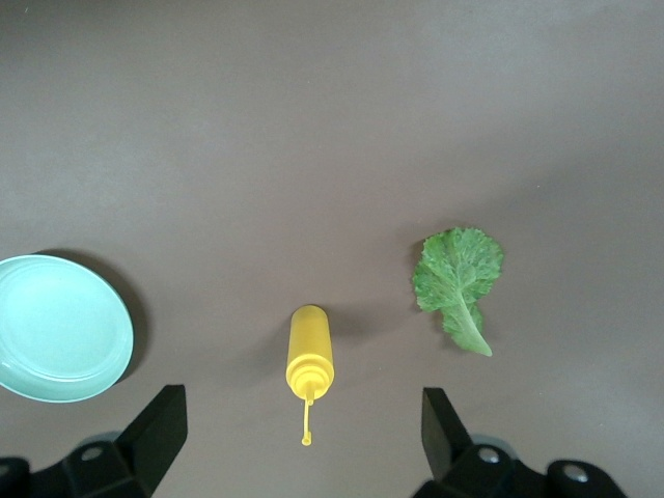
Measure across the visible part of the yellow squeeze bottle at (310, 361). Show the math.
Physical size ≈ 16.4 cm
Edge pixels: (310, 305), (310, 444)
Size in the image = 444 - 305 = 139 px
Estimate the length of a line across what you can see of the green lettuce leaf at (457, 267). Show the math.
Physical size ≈ 13.6 cm
Edge pixels: (450, 333), (462, 229)
Size in the image = √((462 - 450)² + (333 - 229)²) = 105 px
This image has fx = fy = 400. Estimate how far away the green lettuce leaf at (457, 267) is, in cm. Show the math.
Depth = focal length · physical size / size in the image = 400 · 13.6 / 105 = 51.8 cm
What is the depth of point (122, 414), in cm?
55.3
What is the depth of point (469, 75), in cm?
46.1
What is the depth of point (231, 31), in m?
0.44
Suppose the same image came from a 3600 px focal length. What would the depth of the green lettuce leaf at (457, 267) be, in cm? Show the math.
Depth = focal length · physical size / size in the image = 3600 · 13.6 / 105 = 466.3 cm
